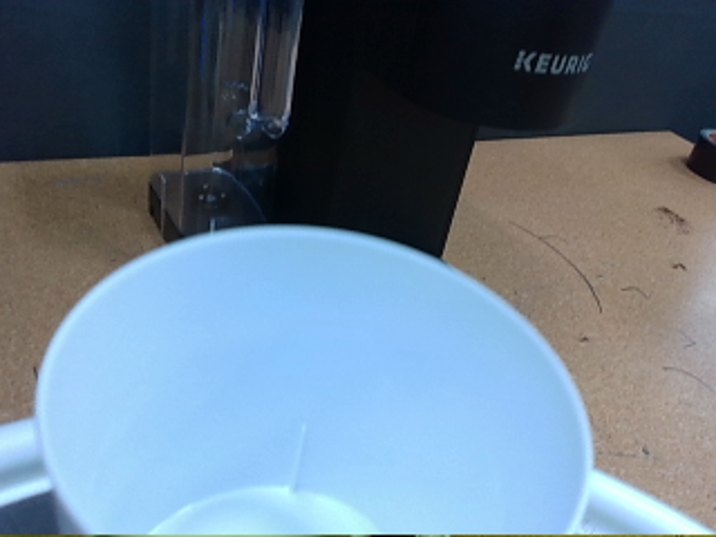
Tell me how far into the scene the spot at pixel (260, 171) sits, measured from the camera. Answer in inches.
20.7 inches
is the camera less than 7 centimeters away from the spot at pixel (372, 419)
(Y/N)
N
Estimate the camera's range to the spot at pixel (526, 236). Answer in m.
0.711 meters
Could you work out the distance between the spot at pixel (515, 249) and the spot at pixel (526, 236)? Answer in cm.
3.6 centimeters
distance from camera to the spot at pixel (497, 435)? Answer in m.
0.117 meters
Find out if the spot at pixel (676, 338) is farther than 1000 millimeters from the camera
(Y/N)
N
